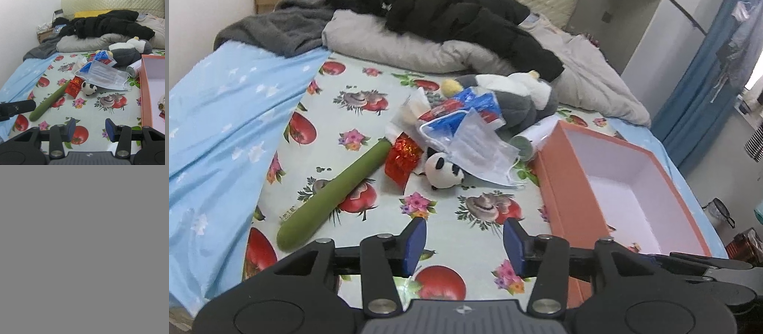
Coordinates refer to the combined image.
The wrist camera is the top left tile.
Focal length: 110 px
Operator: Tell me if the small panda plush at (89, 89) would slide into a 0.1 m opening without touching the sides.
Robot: yes
